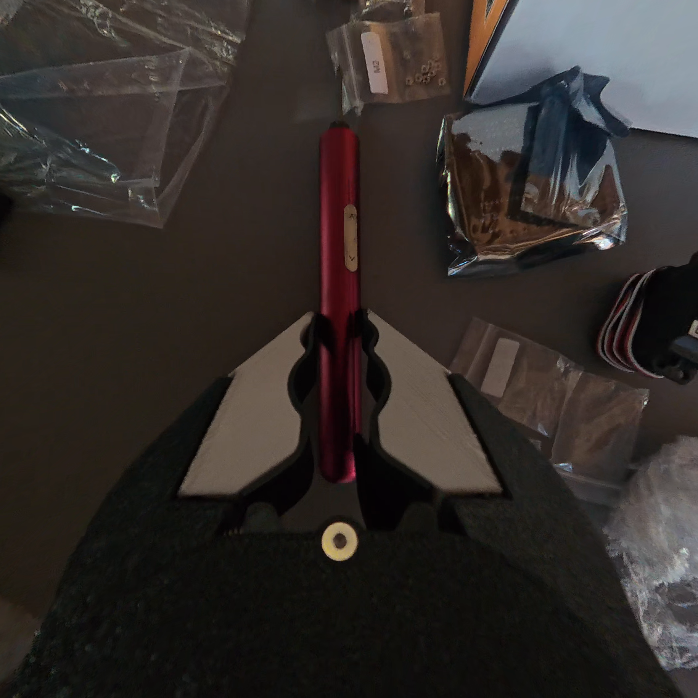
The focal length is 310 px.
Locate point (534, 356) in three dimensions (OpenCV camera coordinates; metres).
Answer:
(0.093, 0.004, 0.156)

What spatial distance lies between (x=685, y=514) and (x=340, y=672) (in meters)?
0.171

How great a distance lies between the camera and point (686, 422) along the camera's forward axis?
0.514ft

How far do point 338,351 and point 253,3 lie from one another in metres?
0.191

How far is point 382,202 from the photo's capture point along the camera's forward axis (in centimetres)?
15.9

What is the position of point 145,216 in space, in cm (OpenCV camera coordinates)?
(-10.4, -6.8, 15.4)

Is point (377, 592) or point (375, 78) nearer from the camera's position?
point (377, 592)

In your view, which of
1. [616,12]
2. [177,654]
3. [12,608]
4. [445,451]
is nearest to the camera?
[177,654]

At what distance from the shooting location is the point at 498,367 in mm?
156

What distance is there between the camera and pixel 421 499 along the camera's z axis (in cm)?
6.5

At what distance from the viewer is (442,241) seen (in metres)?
0.159

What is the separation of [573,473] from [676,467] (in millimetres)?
38

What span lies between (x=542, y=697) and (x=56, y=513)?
0.667 ft

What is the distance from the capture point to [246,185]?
6.18 inches

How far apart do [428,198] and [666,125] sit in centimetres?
12.5

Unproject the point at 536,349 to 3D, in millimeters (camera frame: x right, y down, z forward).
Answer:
(95, 0, 157)

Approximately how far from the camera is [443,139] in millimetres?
140

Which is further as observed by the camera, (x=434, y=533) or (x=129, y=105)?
(x=129, y=105)

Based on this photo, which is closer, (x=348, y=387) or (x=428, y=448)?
(x=428, y=448)

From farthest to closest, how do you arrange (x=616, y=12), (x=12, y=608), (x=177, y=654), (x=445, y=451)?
(x=12, y=608) → (x=616, y=12) → (x=445, y=451) → (x=177, y=654)

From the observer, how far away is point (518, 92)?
0.490 feet

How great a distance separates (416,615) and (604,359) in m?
0.166

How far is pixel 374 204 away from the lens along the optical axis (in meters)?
0.158
